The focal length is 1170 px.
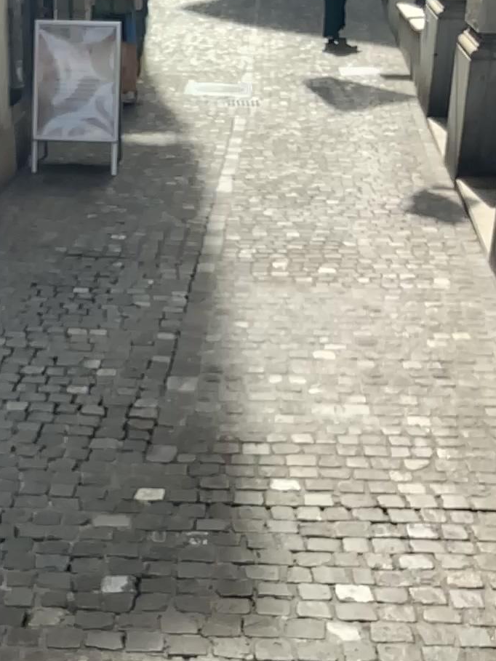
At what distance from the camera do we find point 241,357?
500 centimetres

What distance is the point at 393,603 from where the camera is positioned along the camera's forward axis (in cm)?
314

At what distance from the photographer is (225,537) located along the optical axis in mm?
3480

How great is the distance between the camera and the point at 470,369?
16.5 feet

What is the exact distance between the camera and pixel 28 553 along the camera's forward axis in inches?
130

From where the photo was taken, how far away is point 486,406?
464 cm

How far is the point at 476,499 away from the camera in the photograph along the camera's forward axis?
382 cm

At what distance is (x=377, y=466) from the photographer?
13.2ft
